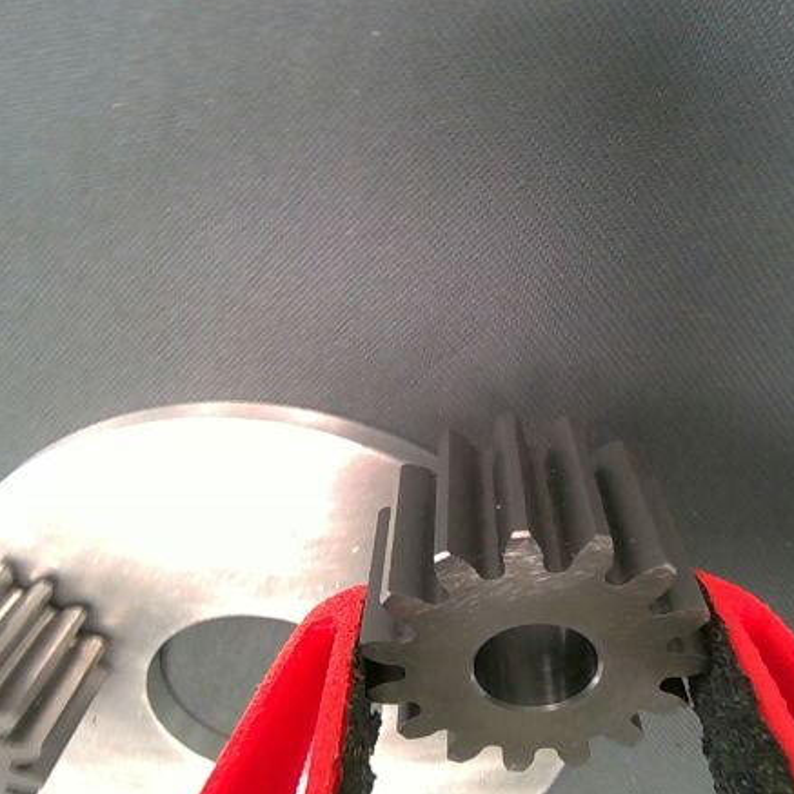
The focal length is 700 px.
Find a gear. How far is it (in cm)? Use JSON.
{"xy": [533, 620], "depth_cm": 7.9}
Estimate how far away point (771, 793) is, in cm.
6.7
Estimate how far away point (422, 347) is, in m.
0.121
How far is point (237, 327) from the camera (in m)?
0.120
